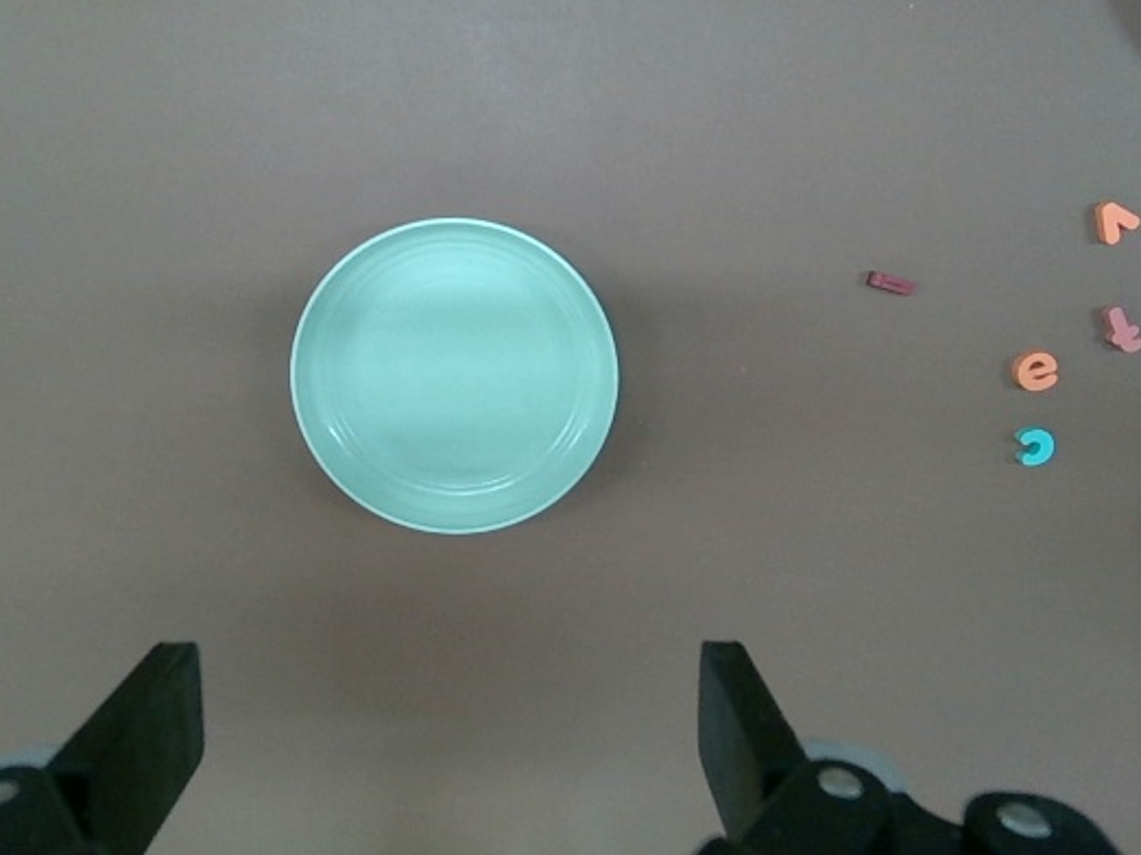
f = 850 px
### From this photo, how wide is the green plate?
Something like 0.195 m.

### Camera-to-green plate range?
Roughly 0.524 m.

